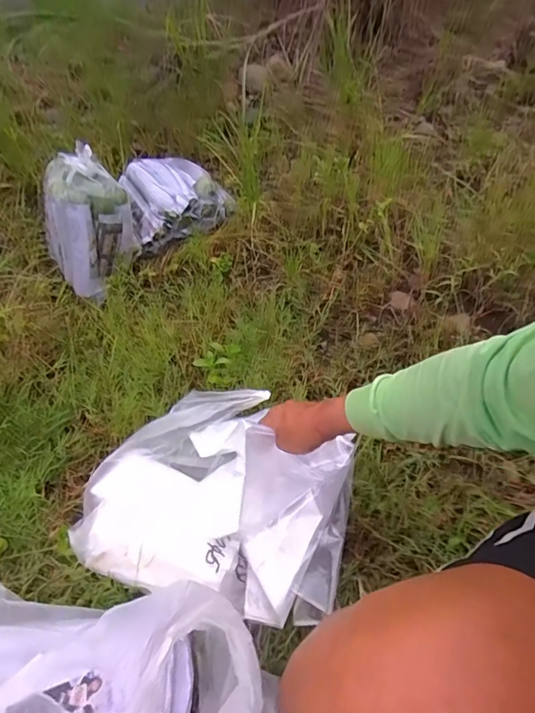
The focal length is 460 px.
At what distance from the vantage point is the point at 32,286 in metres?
0.947

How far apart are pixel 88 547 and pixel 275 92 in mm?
1621

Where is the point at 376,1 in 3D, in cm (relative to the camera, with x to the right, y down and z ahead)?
(40.0, -129.7, 167.4)

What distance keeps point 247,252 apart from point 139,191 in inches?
13.01

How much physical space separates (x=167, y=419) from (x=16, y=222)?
82.5cm

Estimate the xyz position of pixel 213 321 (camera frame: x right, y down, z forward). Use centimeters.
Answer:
(-11.3, -7.3, 96.1)

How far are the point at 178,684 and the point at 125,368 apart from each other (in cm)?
50.0

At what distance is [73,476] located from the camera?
765 mm

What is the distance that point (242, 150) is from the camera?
1518 mm

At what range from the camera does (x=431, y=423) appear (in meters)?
0.451

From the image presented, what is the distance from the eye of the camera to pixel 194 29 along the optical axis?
143.1cm

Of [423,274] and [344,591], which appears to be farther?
[423,274]

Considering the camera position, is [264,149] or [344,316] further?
[264,149]

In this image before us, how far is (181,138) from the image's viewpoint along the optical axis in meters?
1.477

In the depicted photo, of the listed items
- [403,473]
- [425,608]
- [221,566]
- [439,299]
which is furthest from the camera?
[439,299]

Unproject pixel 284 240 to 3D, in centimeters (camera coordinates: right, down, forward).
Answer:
(4.2, -28.6, 112.7)

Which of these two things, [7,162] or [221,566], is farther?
[7,162]

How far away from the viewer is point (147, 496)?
0.717 metres

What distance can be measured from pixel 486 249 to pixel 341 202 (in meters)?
0.408

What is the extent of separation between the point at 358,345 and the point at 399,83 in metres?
1.325

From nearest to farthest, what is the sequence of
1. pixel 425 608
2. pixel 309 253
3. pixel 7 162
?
pixel 425 608
pixel 309 253
pixel 7 162

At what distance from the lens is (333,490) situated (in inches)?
26.48

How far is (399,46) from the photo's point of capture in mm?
1887
